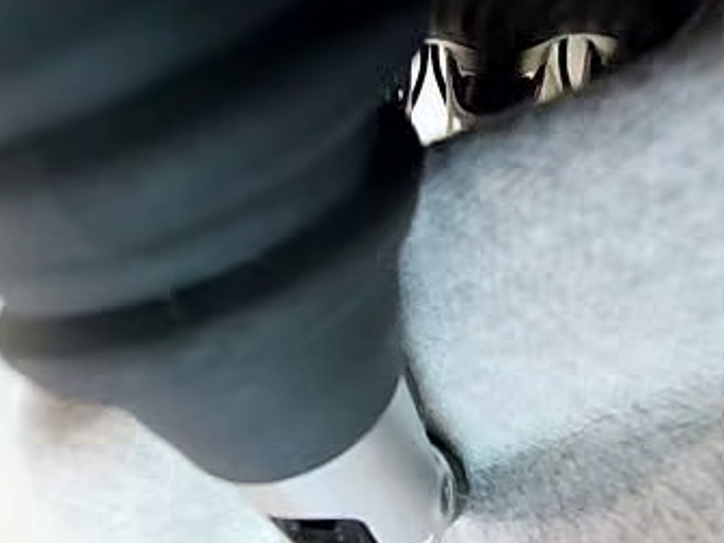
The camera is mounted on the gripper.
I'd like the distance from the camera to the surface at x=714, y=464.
The camera is 8.4 centimetres from the surface at x=714, y=464.
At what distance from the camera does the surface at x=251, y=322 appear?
I'd say 6.3 centimetres.
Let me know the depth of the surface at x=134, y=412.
Around 7.4 centimetres.
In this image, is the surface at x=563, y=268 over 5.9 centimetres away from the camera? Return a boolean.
True
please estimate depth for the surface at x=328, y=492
About 8.5 centimetres from the camera.
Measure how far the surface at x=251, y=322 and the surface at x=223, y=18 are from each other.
Somewhere around 2.7 centimetres.
